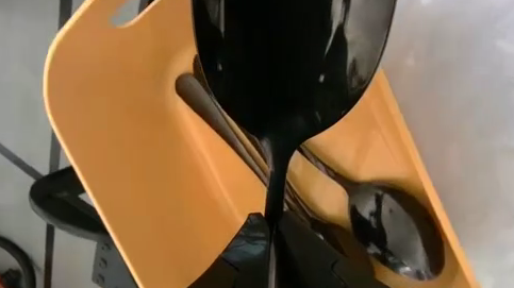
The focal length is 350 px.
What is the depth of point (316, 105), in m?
0.087
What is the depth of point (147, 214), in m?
0.186
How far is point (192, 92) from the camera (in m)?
0.211
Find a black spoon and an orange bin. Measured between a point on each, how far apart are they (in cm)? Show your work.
Black spoon: at (392, 221), depth ≈ 16.1 cm
Orange bin: at (172, 186), depth ≈ 20.4 cm
Offset across the image ≈ 11.2 cm
Depth offset = 20.4 − 16.1 = 4.3 cm
Total distance = √(offset across the image² + depth offset²) = √(11.2² + 4.3²) = 12.0 cm
